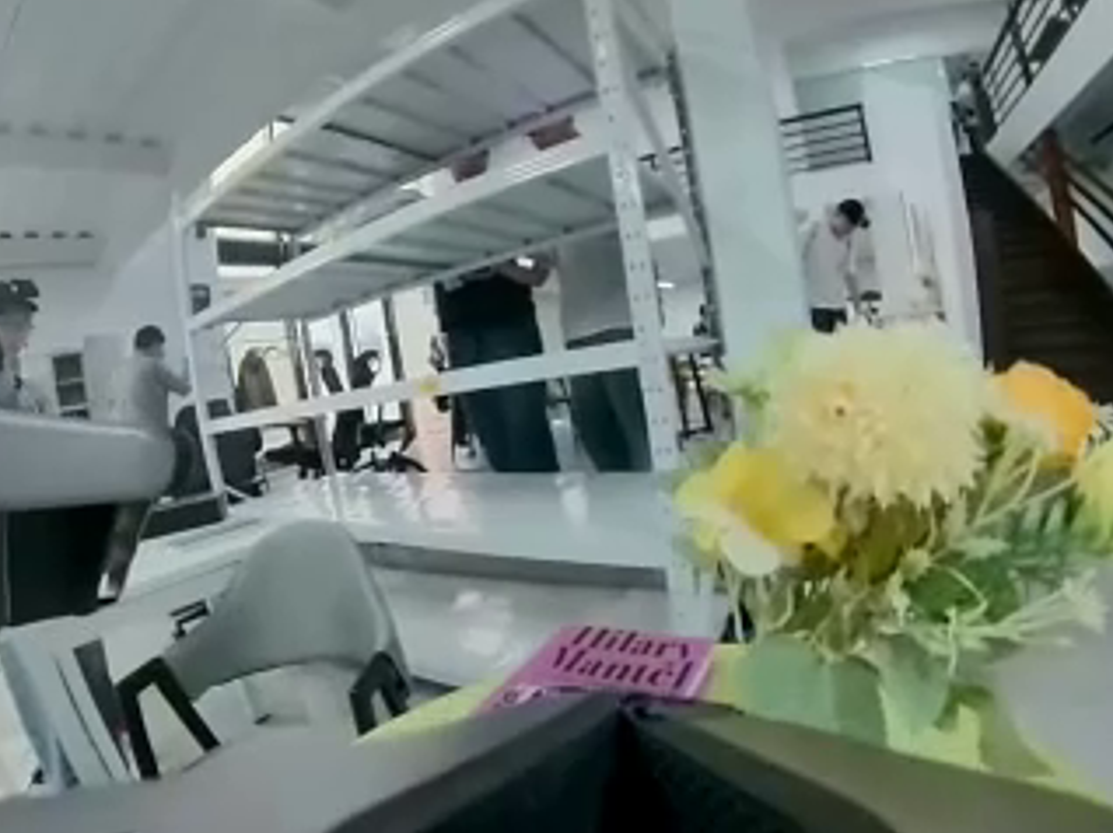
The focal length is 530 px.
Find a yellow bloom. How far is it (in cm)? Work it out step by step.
Location: (750, 512)
Opposite edges: (711, 466), (801, 556)
Size in the image = sqrt((801 - 711)**2 + (556 - 466)**2) = 127 px
Real size ~ 3.9 cm
Depth = focal length * real size / size in the image = 530 * 3.9 / 127 = 16.3 cm
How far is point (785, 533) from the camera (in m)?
0.147
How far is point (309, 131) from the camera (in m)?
1.342
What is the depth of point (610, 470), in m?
2.015
